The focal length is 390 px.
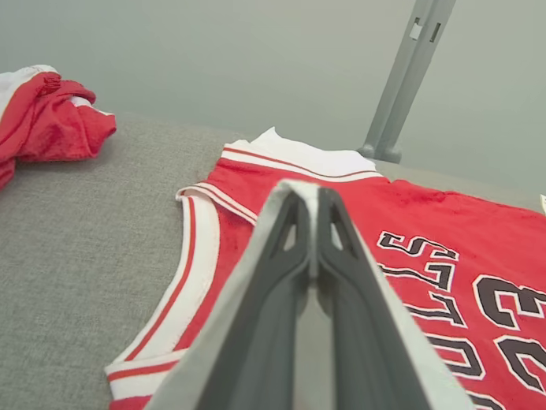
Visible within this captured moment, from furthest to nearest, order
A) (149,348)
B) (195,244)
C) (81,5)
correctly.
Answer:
(81,5) > (195,244) > (149,348)

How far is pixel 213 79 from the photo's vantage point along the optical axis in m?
0.61

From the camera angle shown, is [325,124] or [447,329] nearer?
[447,329]

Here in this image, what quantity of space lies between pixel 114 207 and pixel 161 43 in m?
0.40

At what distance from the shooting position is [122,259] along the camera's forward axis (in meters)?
0.24

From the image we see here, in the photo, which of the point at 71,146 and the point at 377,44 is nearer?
the point at 71,146

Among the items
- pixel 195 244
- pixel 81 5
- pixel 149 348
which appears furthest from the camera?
pixel 81 5

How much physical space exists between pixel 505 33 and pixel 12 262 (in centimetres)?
69.1

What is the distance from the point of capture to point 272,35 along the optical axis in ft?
1.87

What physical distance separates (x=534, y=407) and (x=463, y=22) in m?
0.55

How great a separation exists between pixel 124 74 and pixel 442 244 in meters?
0.53

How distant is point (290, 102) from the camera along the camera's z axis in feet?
2.07

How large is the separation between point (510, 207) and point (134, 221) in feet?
1.18

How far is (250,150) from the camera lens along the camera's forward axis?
0.36 meters

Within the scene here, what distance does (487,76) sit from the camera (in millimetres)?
610

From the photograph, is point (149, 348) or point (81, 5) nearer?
point (149, 348)

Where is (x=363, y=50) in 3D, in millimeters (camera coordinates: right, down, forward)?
(142, -242, 584)

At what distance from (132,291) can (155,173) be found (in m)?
0.12

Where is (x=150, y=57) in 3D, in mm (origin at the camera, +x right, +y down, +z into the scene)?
(-187, -226, 588)

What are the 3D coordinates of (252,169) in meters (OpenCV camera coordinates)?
(-0.017, -0.031, 0.336)

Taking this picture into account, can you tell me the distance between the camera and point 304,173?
13.76 inches

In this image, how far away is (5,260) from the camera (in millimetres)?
222

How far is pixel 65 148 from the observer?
0.28m
